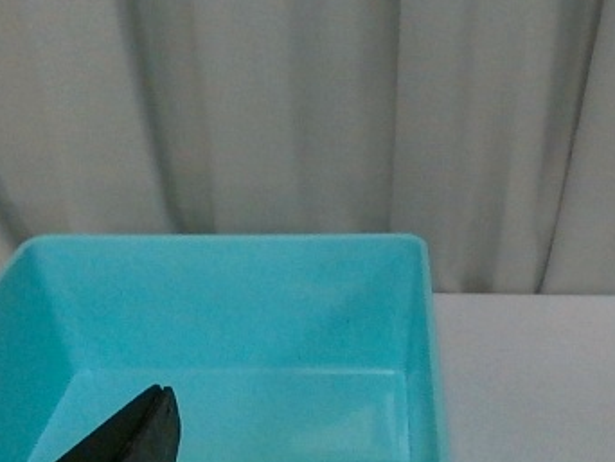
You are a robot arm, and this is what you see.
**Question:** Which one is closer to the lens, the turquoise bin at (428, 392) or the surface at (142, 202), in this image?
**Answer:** The turquoise bin at (428, 392)

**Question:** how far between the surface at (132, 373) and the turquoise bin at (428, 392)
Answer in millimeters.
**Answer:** 236 mm

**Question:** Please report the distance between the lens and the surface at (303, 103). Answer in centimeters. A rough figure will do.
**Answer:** 46 cm

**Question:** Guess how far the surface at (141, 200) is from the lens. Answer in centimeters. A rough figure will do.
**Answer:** 51 cm

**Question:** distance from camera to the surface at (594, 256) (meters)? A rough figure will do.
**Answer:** 0.52 m

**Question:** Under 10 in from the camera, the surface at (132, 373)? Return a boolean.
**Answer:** False

